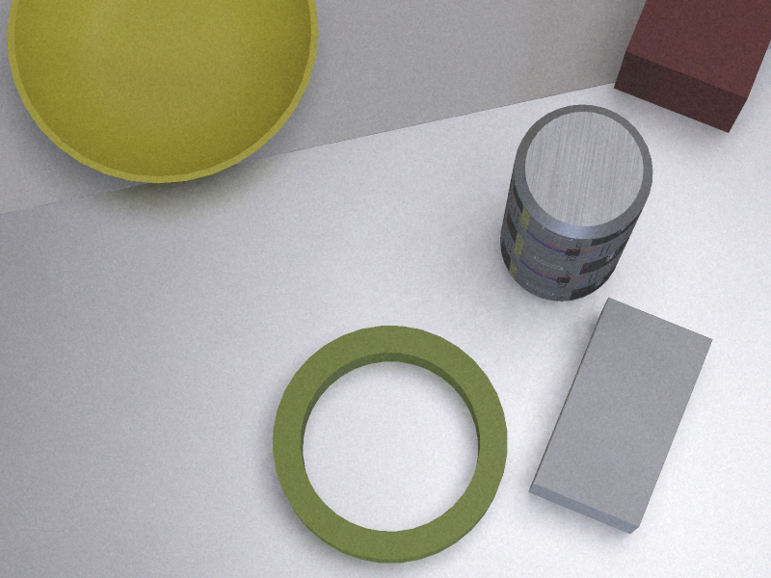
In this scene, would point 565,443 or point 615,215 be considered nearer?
point 615,215

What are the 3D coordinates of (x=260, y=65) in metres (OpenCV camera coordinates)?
(-0.056, -0.100, 0.956)

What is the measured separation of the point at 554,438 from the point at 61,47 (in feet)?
0.92

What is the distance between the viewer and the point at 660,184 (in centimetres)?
95.2

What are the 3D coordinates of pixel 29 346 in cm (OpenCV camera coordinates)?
(-15.6, 2.5, 94.1)

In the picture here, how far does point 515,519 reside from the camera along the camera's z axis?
0.92 meters

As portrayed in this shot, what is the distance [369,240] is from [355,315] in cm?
3.4

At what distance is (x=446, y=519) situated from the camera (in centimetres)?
90.0

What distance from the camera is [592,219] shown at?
31.96 inches

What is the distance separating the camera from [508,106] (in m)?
0.96

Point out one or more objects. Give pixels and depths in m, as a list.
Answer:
- block [621, 416]: 0.895 m

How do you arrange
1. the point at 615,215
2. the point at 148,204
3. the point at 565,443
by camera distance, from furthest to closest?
the point at 148,204 > the point at 565,443 > the point at 615,215

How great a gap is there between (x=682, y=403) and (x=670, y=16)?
0.16 meters

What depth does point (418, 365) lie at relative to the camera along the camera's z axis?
3.068 ft

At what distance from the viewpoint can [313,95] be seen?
37.82 inches

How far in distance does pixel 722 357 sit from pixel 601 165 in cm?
15.7

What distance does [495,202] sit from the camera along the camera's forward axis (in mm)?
951

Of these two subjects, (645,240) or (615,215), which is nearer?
(615,215)
